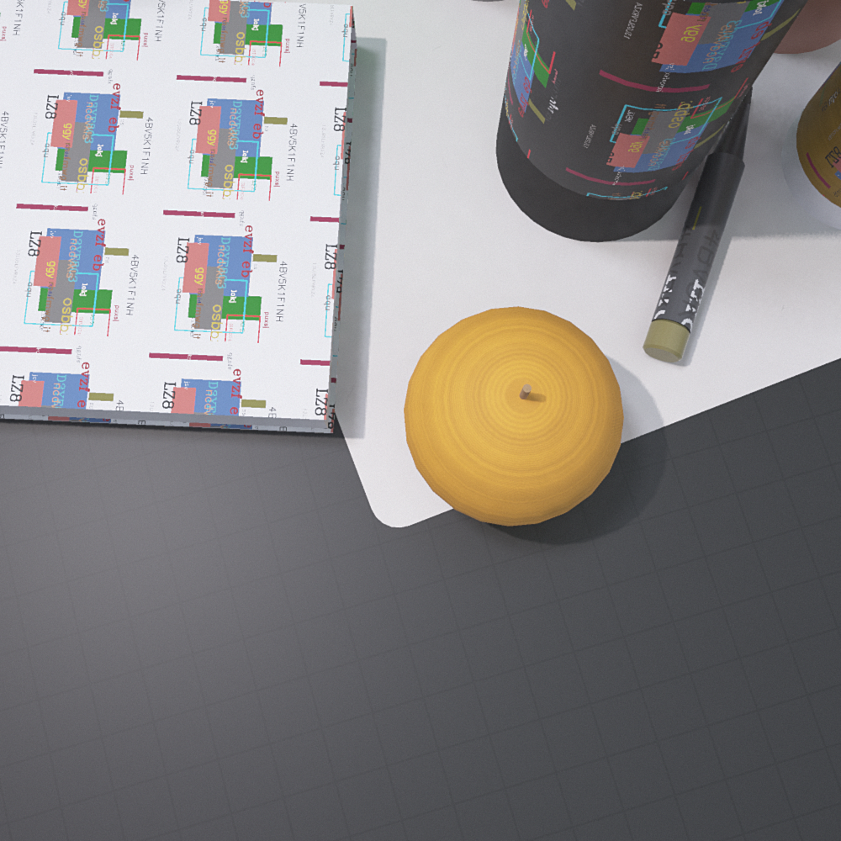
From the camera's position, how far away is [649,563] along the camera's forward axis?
34.4 centimetres

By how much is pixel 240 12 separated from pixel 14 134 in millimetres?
93

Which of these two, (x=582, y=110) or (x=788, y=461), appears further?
(x=788, y=461)

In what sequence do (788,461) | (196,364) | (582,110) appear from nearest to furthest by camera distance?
(582,110), (196,364), (788,461)

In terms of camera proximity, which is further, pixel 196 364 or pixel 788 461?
pixel 788 461

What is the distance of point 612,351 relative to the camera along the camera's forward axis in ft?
1.174

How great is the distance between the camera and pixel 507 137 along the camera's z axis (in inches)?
13.40

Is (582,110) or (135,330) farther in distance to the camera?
(135,330)

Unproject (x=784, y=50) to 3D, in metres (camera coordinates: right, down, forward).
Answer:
(0.144, -0.146, 0.378)

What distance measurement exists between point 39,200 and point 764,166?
10.70 inches

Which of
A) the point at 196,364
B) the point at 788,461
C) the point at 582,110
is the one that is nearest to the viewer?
the point at 582,110

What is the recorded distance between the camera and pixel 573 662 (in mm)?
338

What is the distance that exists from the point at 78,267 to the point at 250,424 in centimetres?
8.1

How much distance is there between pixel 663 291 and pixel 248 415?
15.8 centimetres

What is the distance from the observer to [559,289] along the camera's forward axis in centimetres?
36.2

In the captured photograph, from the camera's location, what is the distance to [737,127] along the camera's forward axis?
362 mm

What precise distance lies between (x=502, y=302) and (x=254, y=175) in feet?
0.335

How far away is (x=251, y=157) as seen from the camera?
342 millimetres

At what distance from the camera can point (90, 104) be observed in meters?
0.346

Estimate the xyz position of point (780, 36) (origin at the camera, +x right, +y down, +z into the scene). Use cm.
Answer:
(9.4, -10.1, 25.0)

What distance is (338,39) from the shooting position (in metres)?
0.351

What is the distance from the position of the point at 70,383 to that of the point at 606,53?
0.668 feet

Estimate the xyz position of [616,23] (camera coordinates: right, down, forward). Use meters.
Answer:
(0.048, -0.098, 0.235)
